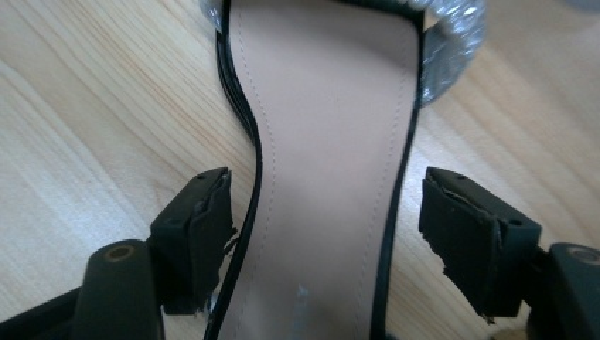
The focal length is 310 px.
Input: In three-dimensional space, how far apart are the insole at (326, 142) and pixel (404, 191)?
1: 1.8 inches
2: 1.0 inches
Output: 1
Input: How far is the insole at (326, 142) from me, looking through this camera?
1: 1.5 inches
2: 4.3 inches
3: 2.2 inches
4: 3.0 inches
Output: 2
Input: Guess how far pixel (515, 255) is from the lens.
1: 1.4 inches
2: 2.6 inches
Output: 2
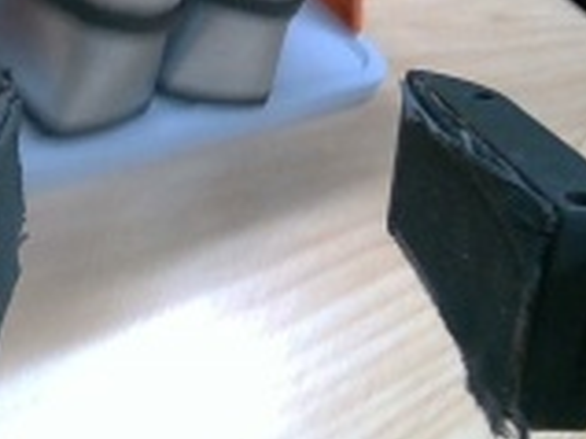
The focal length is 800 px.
Input: In three-dimensional space, how far apart are pixel (53, 60) and the heels at (97, 64)?
Output: 0.6 inches.
Input: How far is pixel (9, 53) from me, looking through this camera?
1: 6.8 inches
2: 9.7 inches
3: 4.8 inches
4: 3.4 inches
Output: 2
Input: Guess how far the heels at (97, 64) is from the lens.
1: 9.5 inches
2: 6.3 inches
Output: 1
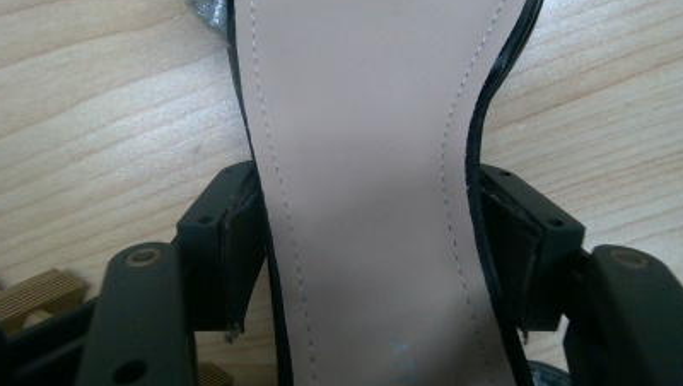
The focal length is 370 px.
Input: In three-dimensional space, how far apart are pixel (415, 24) and pixel (415, 207)?
1: 0.8 inches
2: 1.6 inches
Output: 2
Input: How far is pixel (415, 24) from me, looking through this camera?
1: 0.9 inches
2: 1.7 inches
3: 3.2 inches
Output: 3
Input: Guess how far pixel (163, 62) is from the lens.
1: 7.1 inches
2: 4.3 inches
3: 11.7 inches
Output: 2
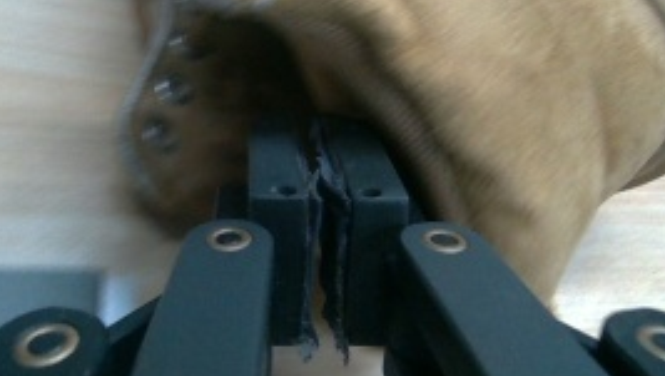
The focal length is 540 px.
Input: In three-dimensional space, how far apart are pixel (108, 41) and the tan boot at (491, 56)?
1: 4.9 inches
2: 11.2 inches
3: 7.4 inches
Output: 1
Input: How far is the tan boot at (491, 56) from me, looking through this camera?
1: 3.7 inches
2: 2.1 inches
Output: 1
Input: Guess how far pixel (108, 200) is from the lens.
1: 5.4 inches
2: 7.7 inches
3: 15.3 inches
4: 10.8 inches
Output: 1
